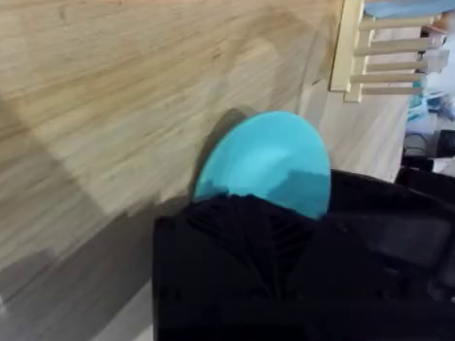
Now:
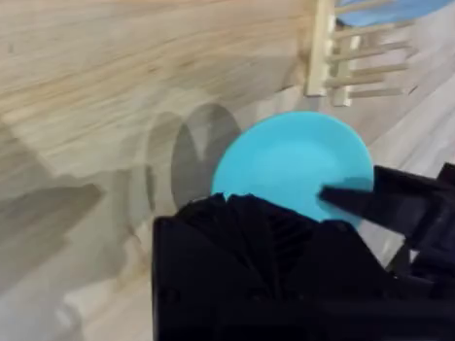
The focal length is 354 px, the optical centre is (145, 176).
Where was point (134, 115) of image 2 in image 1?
[196, 116]
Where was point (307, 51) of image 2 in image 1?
[335, 40]
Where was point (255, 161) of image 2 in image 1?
moved
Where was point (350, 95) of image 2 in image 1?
[362, 92]
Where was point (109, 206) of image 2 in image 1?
hidden
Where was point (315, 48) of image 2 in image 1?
[342, 38]
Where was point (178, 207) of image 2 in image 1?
hidden
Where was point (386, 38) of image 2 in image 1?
[381, 31]
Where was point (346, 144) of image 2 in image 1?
moved
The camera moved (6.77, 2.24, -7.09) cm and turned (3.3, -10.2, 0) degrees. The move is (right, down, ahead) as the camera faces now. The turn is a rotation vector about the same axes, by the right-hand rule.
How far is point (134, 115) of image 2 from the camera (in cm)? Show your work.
Same point in image 1: (196, 116)
Lens distortion: small
Corrected for the turn = (196, 116) rotated by (-3.3, 10.2, 0) degrees = (262, 135)
Parallax in x = 262 − 134 = 128 px
Pixels from centre = 262 − 145 = 117 px
Depth = (focal length × move right − pixels from centre × move ahead) / parallax = (354 × 6.77 − 117 × (-7.09)) / 128 = (2396.58 − (-829.53)) / 128 = 3226.11 / 128 = 25.2 cm
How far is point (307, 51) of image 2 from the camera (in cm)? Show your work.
Same point in image 1: (335, 40)
Lens distortion: small
Corrected for the turn = (335, 40) rotated by (-3.3, 10.2, 0) degrees = (420, 48)
Parallax in x = 420 − 307 = 113 px
Pixels from centre = 420 − 145 = 275 px
Depth = (focal length × move right − pixels from centre × move ahead) / parallax = (354 × 6.77 − 275 × (-7.09)) / 113 = (2396.58 − (-1949.75)) / 113 = 4346.33 / 113 = 38.5 cm
